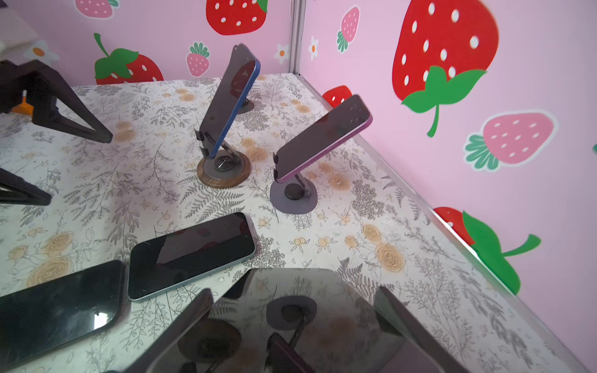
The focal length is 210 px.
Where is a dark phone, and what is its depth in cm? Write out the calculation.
Location: (243, 67)
Opposite edges: (205, 156), (250, 51)
Size in pixels = √((250 − 205)² + (156 − 51)²) = 114 px
Actual size ≈ 15.2 cm
Distance = focal length × actual size / size in pixels = 210 × 15.2 / 114 = 28.0 cm
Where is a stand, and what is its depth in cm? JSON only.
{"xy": [293, 196], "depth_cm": 35.3}
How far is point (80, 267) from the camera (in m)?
0.252
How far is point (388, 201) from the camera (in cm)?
37.6
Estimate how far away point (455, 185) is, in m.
0.351
